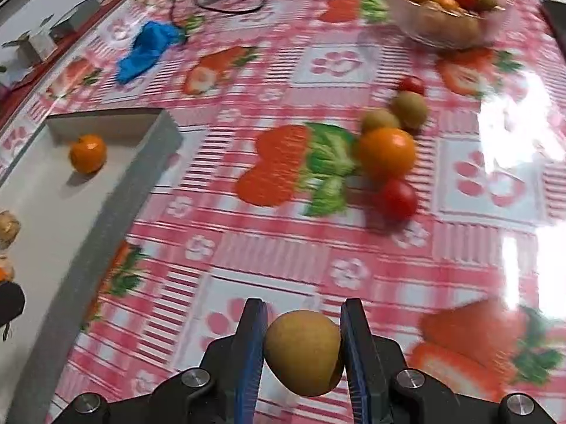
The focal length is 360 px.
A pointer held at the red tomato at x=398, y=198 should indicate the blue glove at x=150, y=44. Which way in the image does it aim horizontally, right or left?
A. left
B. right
A
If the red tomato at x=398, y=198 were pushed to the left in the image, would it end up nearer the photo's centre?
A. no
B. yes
B
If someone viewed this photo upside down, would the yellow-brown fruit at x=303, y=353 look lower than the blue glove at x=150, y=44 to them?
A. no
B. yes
A
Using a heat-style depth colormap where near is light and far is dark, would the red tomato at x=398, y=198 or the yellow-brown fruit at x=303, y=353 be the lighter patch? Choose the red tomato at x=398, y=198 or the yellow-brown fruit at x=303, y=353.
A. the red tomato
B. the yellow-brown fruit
B
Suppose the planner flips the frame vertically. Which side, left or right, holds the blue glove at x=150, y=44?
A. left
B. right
A
